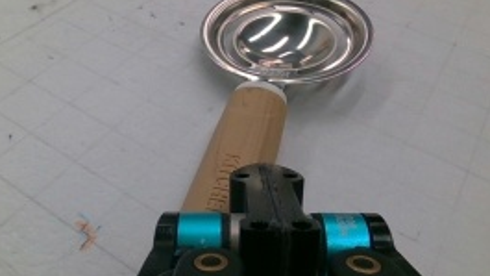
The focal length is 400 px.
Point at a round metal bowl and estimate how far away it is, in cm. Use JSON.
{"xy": [287, 34], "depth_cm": 19.1}
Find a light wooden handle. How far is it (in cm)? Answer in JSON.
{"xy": [245, 145], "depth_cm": 11.9}
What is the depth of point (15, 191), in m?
0.134
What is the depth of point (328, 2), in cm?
19.5
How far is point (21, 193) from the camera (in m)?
0.134
